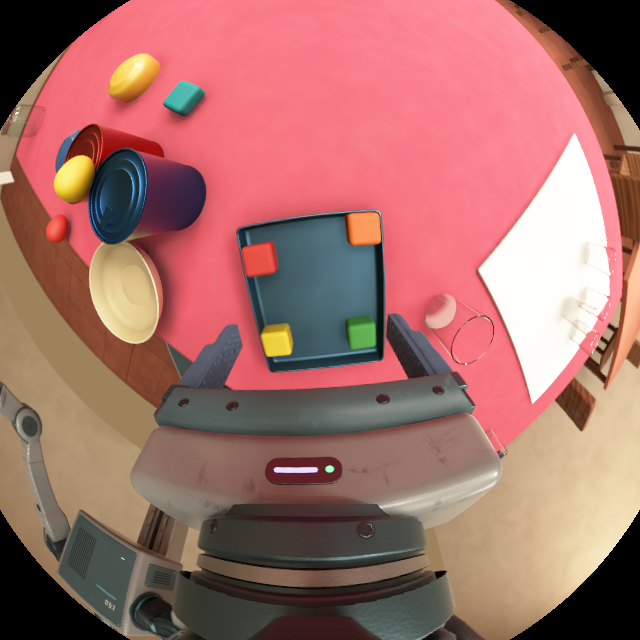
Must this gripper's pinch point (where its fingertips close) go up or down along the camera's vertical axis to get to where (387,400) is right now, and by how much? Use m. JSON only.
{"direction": "down", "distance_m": 0.018}

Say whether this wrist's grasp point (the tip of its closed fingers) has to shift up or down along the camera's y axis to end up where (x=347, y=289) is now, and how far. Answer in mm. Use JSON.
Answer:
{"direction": "up", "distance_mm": 51}

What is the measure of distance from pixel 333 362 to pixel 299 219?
0.705 feet

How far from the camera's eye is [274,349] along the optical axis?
1.025 feet

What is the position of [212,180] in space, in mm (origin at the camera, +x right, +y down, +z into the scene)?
(-147, -191, 241)

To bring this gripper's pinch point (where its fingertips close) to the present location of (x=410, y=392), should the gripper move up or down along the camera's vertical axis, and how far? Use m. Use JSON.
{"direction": "down", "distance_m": 0.017}

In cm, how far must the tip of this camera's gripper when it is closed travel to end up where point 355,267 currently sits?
16.6

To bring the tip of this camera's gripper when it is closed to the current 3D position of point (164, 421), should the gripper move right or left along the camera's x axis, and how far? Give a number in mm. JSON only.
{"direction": "left", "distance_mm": 49}

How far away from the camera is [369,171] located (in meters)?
0.245

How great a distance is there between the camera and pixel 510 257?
0.282 metres

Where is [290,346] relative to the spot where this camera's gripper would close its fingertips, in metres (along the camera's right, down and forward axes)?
(-0.037, 0.030, 0.153)

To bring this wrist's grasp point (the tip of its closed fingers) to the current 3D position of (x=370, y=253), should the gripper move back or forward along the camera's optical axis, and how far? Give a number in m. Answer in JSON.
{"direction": "forward", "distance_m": 0.127}

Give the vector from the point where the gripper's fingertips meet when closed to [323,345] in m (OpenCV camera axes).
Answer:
(0.011, 0.032, 0.187)

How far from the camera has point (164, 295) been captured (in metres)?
0.310

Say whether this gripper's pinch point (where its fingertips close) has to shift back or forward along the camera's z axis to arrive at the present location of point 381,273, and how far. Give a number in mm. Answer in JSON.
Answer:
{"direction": "forward", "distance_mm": 119}

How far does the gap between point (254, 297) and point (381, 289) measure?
174 millimetres

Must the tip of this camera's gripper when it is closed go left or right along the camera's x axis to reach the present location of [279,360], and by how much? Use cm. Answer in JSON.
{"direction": "left", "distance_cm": 6.1}

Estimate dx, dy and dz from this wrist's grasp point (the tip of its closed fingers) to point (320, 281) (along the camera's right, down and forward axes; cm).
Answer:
(0.6, -6.1, 14.3)

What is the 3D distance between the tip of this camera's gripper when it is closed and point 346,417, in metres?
0.104

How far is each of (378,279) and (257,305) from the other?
17.5cm
